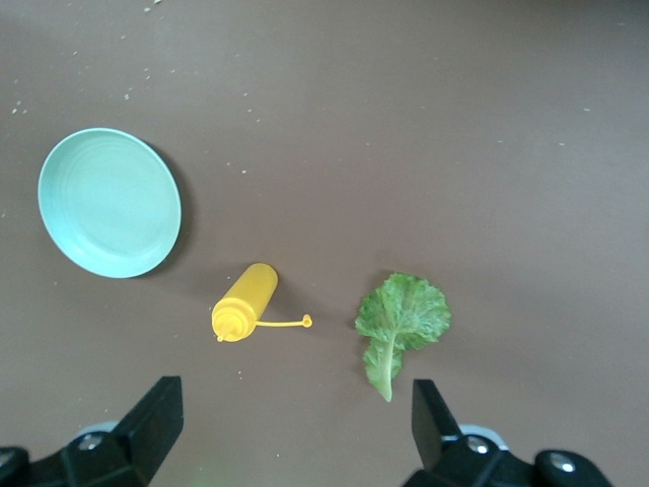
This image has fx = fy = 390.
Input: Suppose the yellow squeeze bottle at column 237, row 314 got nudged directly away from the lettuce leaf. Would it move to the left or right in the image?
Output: left
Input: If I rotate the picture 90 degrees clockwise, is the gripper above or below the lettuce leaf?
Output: above
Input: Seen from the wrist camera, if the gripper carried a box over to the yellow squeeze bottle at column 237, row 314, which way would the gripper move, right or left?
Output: left
